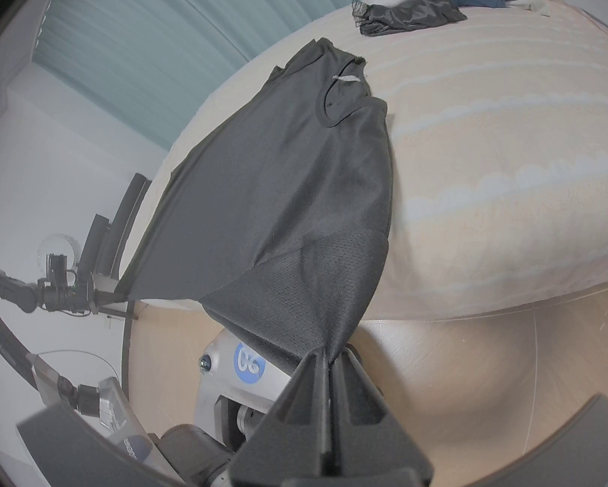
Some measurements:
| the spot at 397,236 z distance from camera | 12.0 centimeters. |
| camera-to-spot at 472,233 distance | 9.4 centimeters. |
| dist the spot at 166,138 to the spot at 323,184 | 273.3 centimeters. |
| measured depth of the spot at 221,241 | 24.0 centimeters. |
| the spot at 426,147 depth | 12.0 centimeters. |
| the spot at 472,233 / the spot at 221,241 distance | 25.4 centimeters. |
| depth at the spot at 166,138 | 193.2 centimeters. |
